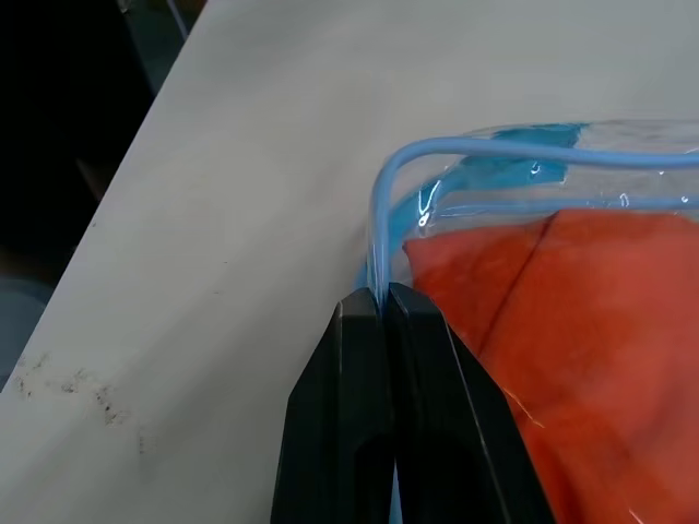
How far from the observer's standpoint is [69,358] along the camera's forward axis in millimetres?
148

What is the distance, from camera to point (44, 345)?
0.493ft

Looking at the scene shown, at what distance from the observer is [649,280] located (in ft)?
0.382

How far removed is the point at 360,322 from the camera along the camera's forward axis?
0.245 ft

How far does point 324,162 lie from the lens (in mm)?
193

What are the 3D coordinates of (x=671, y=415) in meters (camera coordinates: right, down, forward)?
(0.074, 0.035, 0.097)

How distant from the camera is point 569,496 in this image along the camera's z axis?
0.087 metres

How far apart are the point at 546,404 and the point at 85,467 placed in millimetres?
132

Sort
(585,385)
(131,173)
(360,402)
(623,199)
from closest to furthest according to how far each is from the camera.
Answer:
(360,402) → (585,385) → (623,199) → (131,173)

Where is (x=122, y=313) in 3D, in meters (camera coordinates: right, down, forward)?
(-0.081, 0.019, 0.157)

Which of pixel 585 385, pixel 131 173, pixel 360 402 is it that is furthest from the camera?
pixel 131 173

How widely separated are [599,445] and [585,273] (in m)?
0.046

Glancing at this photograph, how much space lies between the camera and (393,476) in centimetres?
6.5

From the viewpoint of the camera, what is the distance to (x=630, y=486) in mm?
89

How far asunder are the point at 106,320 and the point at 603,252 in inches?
6.54

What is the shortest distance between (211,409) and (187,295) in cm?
4.5

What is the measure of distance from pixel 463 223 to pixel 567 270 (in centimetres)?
3.1

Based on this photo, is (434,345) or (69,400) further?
(69,400)

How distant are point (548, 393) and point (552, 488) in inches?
0.81

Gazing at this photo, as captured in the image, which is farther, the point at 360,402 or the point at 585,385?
the point at 585,385

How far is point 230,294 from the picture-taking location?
6.25 inches

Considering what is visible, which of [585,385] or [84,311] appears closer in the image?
[585,385]

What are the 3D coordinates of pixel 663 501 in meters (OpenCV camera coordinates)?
(0.065, 0.049, 0.087)
